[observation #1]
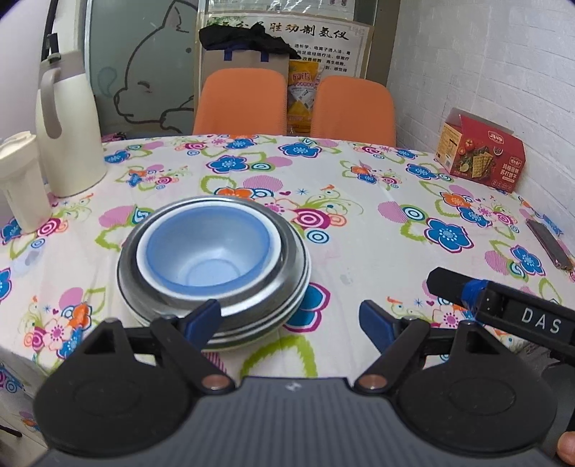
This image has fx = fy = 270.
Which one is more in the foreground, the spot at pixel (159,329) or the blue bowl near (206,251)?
The spot at pixel (159,329).
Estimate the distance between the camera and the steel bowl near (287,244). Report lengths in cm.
20.9 cm.
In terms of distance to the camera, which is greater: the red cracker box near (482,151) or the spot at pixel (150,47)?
The spot at pixel (150,47).
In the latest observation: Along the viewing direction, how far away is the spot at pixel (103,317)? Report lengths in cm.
19.7 cm.
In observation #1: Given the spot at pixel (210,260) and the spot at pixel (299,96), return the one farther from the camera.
The spot at pixel (299,96).
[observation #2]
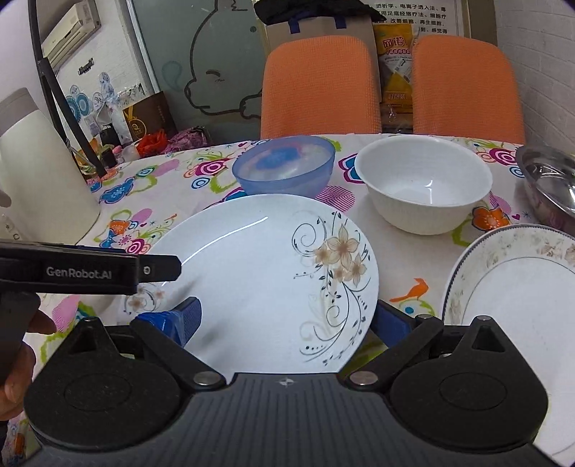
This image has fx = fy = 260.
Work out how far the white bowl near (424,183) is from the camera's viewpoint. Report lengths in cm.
23.5 cm.
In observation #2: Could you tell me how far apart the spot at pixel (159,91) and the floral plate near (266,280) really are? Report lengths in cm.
171.2 cm.
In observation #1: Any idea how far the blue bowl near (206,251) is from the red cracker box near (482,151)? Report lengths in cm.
64.7 cm.
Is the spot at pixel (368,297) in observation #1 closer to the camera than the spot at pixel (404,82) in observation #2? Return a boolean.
True
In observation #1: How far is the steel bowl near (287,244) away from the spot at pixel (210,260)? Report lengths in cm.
7.8 cm.
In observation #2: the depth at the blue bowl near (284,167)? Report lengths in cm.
28.4 cm.
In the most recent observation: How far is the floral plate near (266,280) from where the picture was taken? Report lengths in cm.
17.5 cm.
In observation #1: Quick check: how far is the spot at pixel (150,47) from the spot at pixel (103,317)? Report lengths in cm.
161.8 cm.
